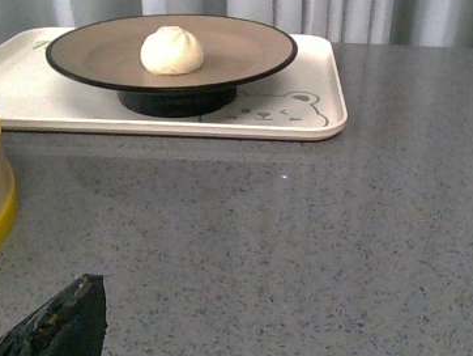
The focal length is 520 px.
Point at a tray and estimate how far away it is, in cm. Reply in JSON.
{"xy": [289, 115], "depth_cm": 46.7}
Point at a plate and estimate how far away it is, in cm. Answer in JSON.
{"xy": [251, 53], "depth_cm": 51.9}
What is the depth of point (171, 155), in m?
0.407
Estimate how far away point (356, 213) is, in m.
0.342
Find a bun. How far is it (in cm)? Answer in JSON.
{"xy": [173, 50], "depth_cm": 46.5}
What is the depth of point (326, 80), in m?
0.550
